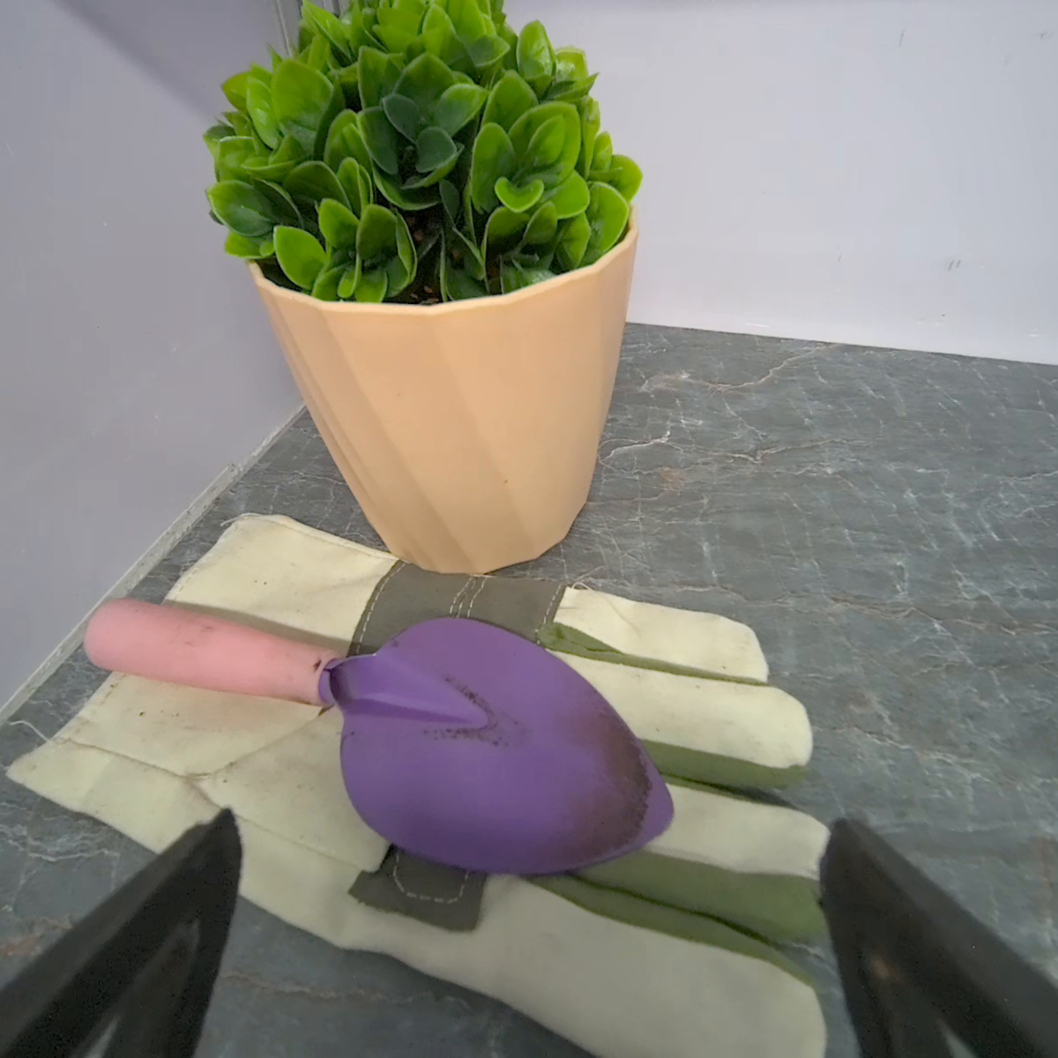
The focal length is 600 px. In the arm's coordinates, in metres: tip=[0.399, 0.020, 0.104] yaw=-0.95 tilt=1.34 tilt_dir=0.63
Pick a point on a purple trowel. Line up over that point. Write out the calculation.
Purple trowel: pixel (496, 769)
Going straight down, the gripper lands at: (525, 1017)
Gap right in the image ≈ -0.006 m
Gap up in the image ≈ 0.050 m
Image right, in the arm's axes = (cos(yaw), sin(yaw)) = (cos(-0.95), sin(-0.95)) = (0.582, -0.813)
Image up, in the arm's axes = (-sin(yaw), cos(yaw)) = (0.813, 0.582)
Move = gap right × image right + gap up × image up = -0.006 × (0.582, -0.813) + 0.050 × (0.813, 0.582) = (0.037, 0.034) m
Goal = tip + move = (0.399, 0.020) + (0.037, 0.034) = (0.436, 0.054) m
Distance to move = √(0.037² + 0.034²) = 0.050 m
Lined up already (within 0.02 m)? 0.050 ≥ 0.02, so no
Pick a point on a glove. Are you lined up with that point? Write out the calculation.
Glove: pixel (631, 953)
Going straight down, the gripper lands at: (525, 1017)
Gap right in the image ≈ 0.028 m
Gap up in the image ≈ 0.010 m
Image right, in the arm's axes = (cos(yaw), sin(yaw)) = (cos(-0.95), sin(-0.95)) = (0.582, -0.813)
Image up, in the arm's axes = (-sin(yaw), cos(yaw)) = (0.813, 0.582)
Move = gap right × image right + gap up × image up = 0.028 × (0.582, -0.813) + 0.010 × (0.813, 0.582) = (0.024, -0.017) m
Goal = tip + move = (0.399, 0.020) + (0.024, -0.017) = (0.423, 0.003) m
Distance to move = √(0.024² + (-0.017)²) = 0.029 m
Lined up (within 0.02 m)? 0.029 ≥ 0.02, so no
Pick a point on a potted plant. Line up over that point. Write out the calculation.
Potted plant: pixel (420, 196)
Going straight down, the gripper lands at: (525, 1017)
Gap right in the image ≈ -0.025 m
Gap up in the image ≈ 0.156 m
Image right, in the arm's axes = (cos(yaw), sin(yaw)) = (cos(-0.95), sin(-0.95)) = (0.582, -0.813)
Image up, in the arm's axes = (-sin(yaw), cos(yaw)) = (0.813, 0.582)
Move = gap right × image right + gap up × image up = -0.025 × (0.582, -0.813) + 0.156 × (0.813, 0.582) = (0.112, 0.111) m
Goal = tip + move = (0.399, 0.020) + (0.112, 0.111) = (0.511, 0.131) m
Distance to move = √(0.112² + 0.111²) = 0.158 m
Lined up already (within 0.02 m)? 0.158 ≥ 0.02, so no
